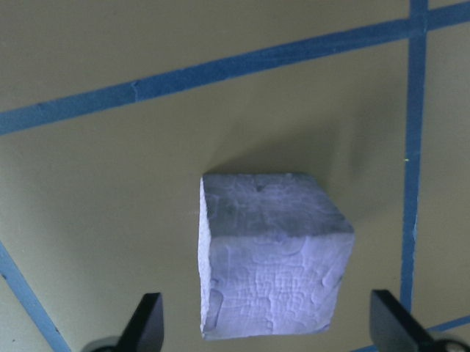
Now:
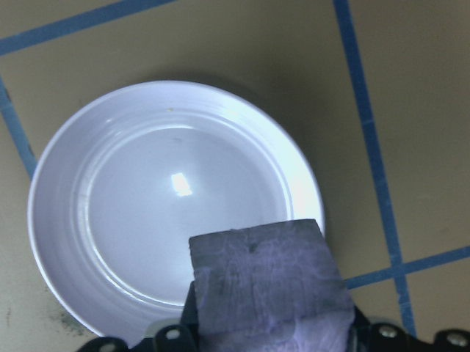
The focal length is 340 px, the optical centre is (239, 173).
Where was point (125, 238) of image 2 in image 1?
out of view
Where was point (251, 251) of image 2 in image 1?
moved
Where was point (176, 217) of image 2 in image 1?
out of view
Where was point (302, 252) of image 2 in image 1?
moved
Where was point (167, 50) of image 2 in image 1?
out of view
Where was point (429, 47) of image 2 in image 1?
out of view
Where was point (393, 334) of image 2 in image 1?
on the gripper
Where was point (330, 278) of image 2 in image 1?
moved
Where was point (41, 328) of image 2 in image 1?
out of view
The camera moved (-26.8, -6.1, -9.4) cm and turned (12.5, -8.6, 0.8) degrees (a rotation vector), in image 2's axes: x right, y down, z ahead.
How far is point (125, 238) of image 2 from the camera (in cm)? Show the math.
In image 1: out of view, so can't triangulate
Depth ≈ 24.6 cm
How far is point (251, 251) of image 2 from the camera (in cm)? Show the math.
In image 1: it moved, so can't triangulate
Depth ≈ 14.6 cm
